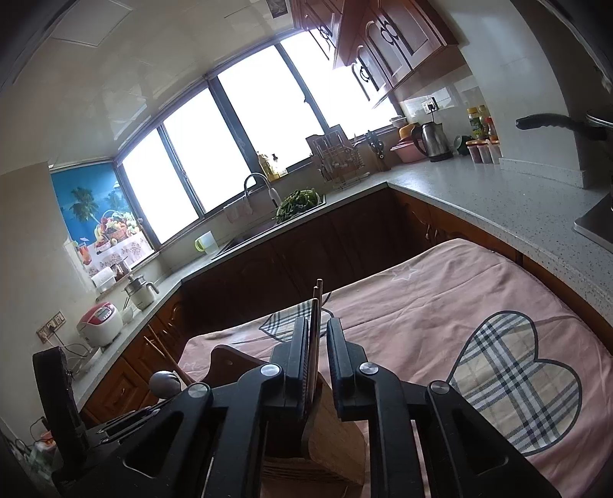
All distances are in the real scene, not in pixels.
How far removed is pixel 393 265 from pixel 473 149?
0.788 metres

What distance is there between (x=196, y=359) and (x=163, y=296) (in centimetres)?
94.8

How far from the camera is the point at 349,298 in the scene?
0.481m

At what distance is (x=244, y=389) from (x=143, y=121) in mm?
2609

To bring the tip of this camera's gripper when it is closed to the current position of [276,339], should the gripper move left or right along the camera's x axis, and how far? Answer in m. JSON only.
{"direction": "left", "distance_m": 0.074}

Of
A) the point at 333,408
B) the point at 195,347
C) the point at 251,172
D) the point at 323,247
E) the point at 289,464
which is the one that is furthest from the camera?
the point at 251,172

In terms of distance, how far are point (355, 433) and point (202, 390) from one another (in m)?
0.190

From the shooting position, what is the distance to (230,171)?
6.101 ft

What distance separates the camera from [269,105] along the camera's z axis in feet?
5.342

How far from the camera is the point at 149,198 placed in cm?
193.9

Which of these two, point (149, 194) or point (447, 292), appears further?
point (149, 194)

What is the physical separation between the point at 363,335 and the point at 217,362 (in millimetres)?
255

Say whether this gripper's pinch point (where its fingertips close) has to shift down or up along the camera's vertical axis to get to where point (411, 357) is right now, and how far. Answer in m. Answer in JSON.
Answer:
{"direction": "down", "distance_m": 0.093}

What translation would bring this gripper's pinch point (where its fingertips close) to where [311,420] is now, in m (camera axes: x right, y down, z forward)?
(-0.001, 0.069, 0.003)

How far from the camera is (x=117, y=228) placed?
5.390 feet

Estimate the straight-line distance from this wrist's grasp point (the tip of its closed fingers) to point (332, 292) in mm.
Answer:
400

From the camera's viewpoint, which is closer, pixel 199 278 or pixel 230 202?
pixel 199 278

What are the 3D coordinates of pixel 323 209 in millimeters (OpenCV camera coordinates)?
(64, -279, 1213)

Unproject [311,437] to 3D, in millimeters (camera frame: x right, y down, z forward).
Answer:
(0, 112, 121)

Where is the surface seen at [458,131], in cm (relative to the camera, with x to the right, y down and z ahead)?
(81.3, -72.7, 97.0)

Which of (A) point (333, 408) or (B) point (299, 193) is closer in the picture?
(A) point (333, 408)

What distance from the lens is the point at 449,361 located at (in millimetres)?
246

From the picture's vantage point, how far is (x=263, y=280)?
1403mm

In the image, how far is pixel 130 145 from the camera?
1.662 m

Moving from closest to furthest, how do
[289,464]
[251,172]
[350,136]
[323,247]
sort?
[289,464], [323,247], [350,136], [251,172]

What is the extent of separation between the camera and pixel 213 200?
1.965 metres

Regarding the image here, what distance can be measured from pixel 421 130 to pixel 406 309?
1175 millimetres
